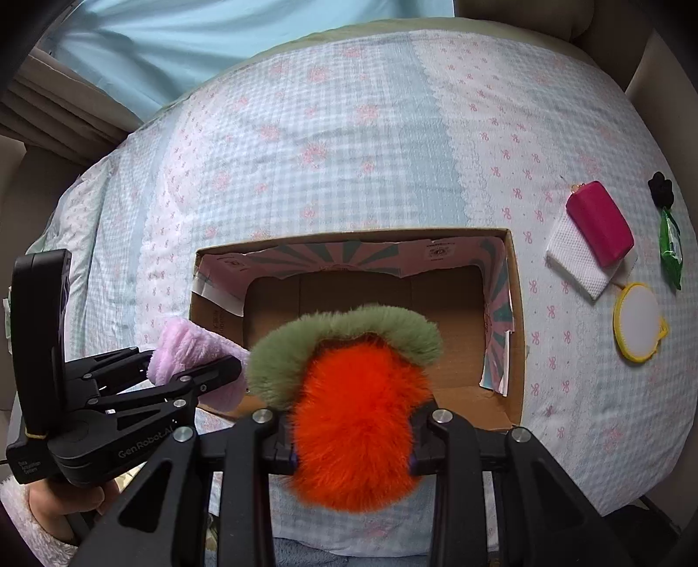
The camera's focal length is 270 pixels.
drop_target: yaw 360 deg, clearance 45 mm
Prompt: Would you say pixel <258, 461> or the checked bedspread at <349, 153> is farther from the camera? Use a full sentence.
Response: Ranking pixel <258, 461> and the checked bedspread at <349, 153> by depth, the farther comes out as the checked bedspread at <349, 153>.

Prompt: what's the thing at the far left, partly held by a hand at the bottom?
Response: It's a black hand-held robotic gripper.

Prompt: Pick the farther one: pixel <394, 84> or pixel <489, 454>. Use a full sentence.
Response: Between pixel <489, 454> and pixel <394, 84>, the one that lies farther from the camera is pixel <394, 84>.

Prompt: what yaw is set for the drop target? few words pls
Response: 360 deg

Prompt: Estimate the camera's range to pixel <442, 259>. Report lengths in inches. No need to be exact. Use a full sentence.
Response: Along the camera's viewing axis, pixel <442, 259> is 10 in out.

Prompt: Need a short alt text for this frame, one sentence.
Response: Black grippers hold fluffy and plush items near an open cardboard box on a patterned bedspread.

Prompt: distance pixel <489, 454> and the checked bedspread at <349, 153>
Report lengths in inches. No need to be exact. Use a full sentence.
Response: The Euclidean distance from pixel <489, 454> to the checked bedspread at <349, 153> measures 15 in.

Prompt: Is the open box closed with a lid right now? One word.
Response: No

